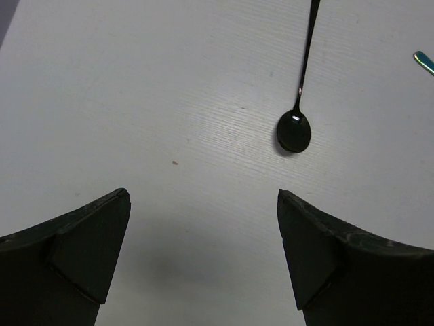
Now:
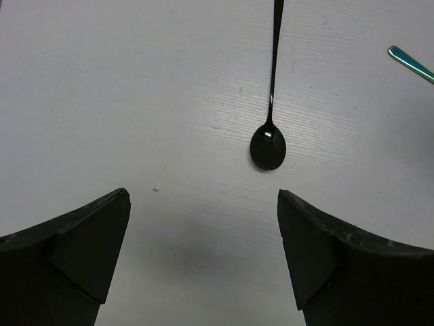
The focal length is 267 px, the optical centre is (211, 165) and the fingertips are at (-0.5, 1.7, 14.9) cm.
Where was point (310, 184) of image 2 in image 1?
[330, 173]
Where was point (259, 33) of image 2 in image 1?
[295, 23]
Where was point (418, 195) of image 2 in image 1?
[429, 194]
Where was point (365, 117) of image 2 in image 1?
[387, 114]
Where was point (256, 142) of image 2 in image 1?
[283, 125]
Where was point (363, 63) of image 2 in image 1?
[390, 63]
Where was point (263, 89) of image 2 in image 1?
[294, 75]
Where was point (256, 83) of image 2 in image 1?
[288, 69]
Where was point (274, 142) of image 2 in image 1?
[301, 126]
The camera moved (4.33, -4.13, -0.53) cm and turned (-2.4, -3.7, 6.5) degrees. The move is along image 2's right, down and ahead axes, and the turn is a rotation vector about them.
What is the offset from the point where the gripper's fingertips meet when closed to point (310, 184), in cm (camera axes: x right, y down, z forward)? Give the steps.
Same point in image 1: (330, 173)
Lens distortion: small
Corrected for the turn = (330, 173) rotated by (2.4, 3.7, -6.5) degrees = (351, 147)
Parallax in x = 351 - 310 = 41 px
Pixels from centre = 351 - 211 = 140 px
Depth = (focal length × move right - pixels from centre × move ahead) / parallax = (267 × 4.33 - 140 × (-0.53)) / 41 = (1156.11 - (-74.2)) / 41 = 1230.31 / 41 = 30.0 cm
Right of the camera = (x - centre x) × depth / focal length = (310 - 211) × 30.0 / 267 = 11.1 cm
Down from the camera = (y - centre y) × depth / focal length = (184 - 165) × 30.0 / 267 = 2.1 cm
From the fingertips = (right, down, depth) - fingertips = (11.1, 2.1, 30.0) - (-0.5, 1.7, 14.9) = (11.6, 0.4, 15.1) cm
If I closed now, would that point be between the fingertips? no
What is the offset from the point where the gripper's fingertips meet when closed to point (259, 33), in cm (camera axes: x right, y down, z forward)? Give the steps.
Same point in image 1: (295, 23)
Lens distortion: small
Corrected for the turn = (295, 23) rotated by (2.4, 3.7, -6.5) degrees = (298, -5)
Parallax in x = 298 - 259 = 39 px
Pixels from centre = 298 - 211 = 87 px
Depth = (focal length × move right - pixels from centre × move ahead) / parallax = (267 × 4.33 - 87 × (-0.53)) / 39 = (1156.11 - (-46.11)) / 39 = 1202.22 / 39 = 30.8 cm
Right of the camera = (x - centre x) × depth / focal length = (259 - 211) × 30.8 / 267 = 5.5 cm
Down from the camera = (y - centre y) × depth / focal length = (33 - 165) × 30.8 / 267 = -15.2 cm
From the fingertips = (right, down, depth) - fingertips = (5.5, -15.2, 30.8) - (-0.5, 1.7, 14.9) = (6.0, -16.9, 15.9) cm
If I closed now, would that point be between the fingertips? no
